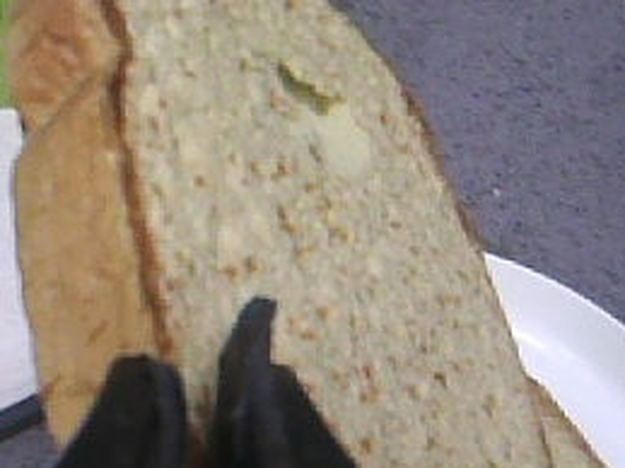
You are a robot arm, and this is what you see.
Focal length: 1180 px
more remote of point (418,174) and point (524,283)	Point (524,283).
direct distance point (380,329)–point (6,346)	21.7 centimetres.
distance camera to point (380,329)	16.6 centimetres.
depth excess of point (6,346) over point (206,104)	21.3 centimetres.
